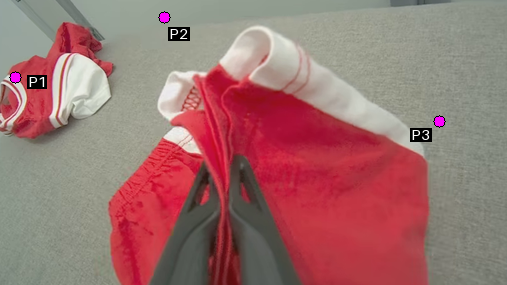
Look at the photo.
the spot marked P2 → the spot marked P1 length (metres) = 0.524
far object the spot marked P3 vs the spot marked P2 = spot marked P2
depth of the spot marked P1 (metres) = 0.406
